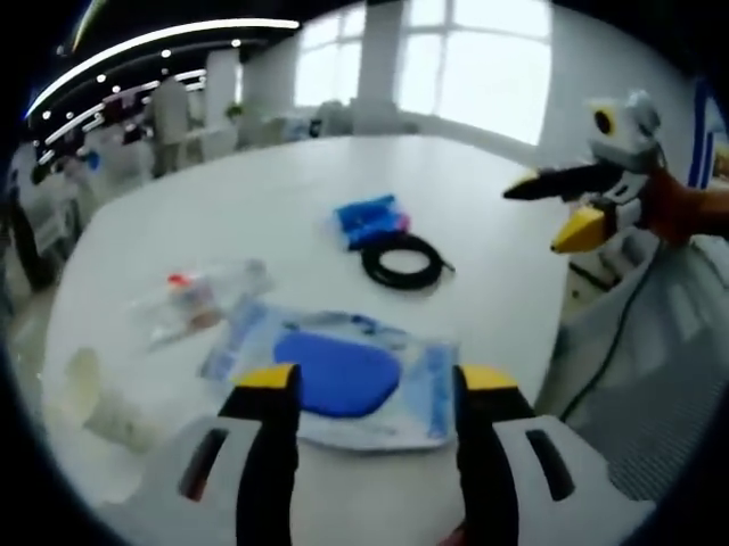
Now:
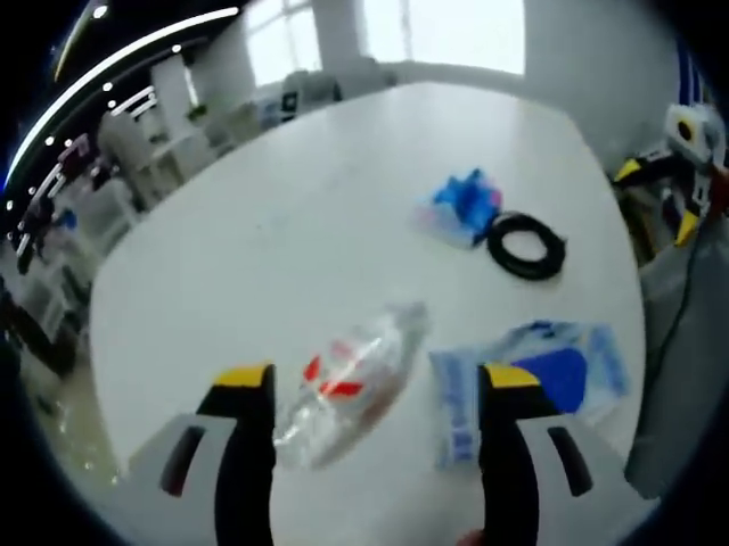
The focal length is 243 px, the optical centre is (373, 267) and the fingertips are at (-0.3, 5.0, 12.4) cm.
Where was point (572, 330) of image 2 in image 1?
[397, 337]
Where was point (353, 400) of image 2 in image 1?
[185, 302]
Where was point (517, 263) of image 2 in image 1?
[382, 271]
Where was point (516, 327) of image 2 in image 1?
[333, 310]
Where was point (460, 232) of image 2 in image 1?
[342, 238]
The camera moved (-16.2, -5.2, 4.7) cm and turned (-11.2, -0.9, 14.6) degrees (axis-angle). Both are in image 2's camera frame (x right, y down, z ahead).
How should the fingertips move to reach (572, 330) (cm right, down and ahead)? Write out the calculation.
Same point in image 1: (397, 337)
Lens distortion: too large to triangulate
Depth by eye: about 18.2 cm
Right of the camera: about 20.6 cm
Down from the camera: about 6.5 cm
Offset = (right, down, depth) - fingertips = (20.6, 6.5, 18.2) - (-0.3, 5.0, 12.4) = (20.9, 1.5, 5.8) cm
Between the fingers? no
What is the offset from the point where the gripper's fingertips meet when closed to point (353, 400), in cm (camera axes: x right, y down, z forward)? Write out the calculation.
Same point in image 1: (185, 302)
Lens distortion: too large to triangulate
Depth by eye: about 14.4 cm
Right of the camera: about -1.3 cm
Down from the camera: about 8.9 cm
Offset = (right, down, depth) - fingertips = (-1.3, 8.9, 14.4) - (-0.3, 5.0, 12.4) = (-1.0, 3.9, 2.0) cm
Between the fingers? no
